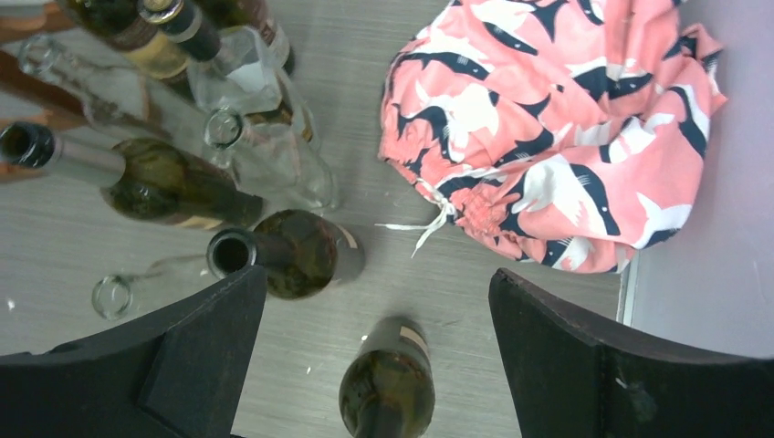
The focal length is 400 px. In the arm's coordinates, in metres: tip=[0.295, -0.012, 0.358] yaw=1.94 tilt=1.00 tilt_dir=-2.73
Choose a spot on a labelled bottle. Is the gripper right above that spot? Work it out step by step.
Labelled bottle: pixel (308, 250)
Where the gripper would land: (397, 274)
Offset right in the image ~ -0.062 m
Offset up in the image ~ 0.018 m
Image right, in the arm's axes = (cos(yaw), sin(yaw)) = (cos(1.94), sin(1.94)) = (-0.361, 0.933)
Image up, in the arm's axes = (-sin(yaw), cos(yaw)) = (-0.933, -0.361)
Move = offset right * image right + offset up * image up = -0.062 * (-0.361, 0.933) + 0.018 * (-0.933, -0.361) = (0.006, -0.064) m
Target = tip + move = (0.295, -0.012) + (0.006, -0.064) = (0.301, -0.076) m
Length of the move = sqrt(0.006**2 + (-0.064)**2) = 0.064 m
Lined up (within 0.02 m)? 0.064 >= 0.02, so no
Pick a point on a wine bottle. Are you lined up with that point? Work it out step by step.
Wine bottle: pixel (385, 391)
Where the gripper would land: (397, 274)
Offset right in the image ~ -0.004 m
Offset up in the image ~ -0.083 m
Image right, in the arm's axes = (cos(yaw), sin(yaw)) = (cos(1.94), sin(1.94)) = (-0.361, 0.933)
Image up, in the arm's axes = (-sin(yaw), cos(yaw)) = (-0.933, -0.361)
Move = offset right * image right + offset up * image up = -0.004 * (-0.361, 0.933) + (-0.083) * (-0.933, -0.361) = (0.079, 0.026) m
Target = tip + move = (0.295, -0.012) + (0.079, 0.026) = (0.374, 0.014) m
Length of the move = sqrt(0.079**2 + 0.026**2) = 0.083 m
Lined up (within 0.02 m)? 0.083 >= 0.02, so no
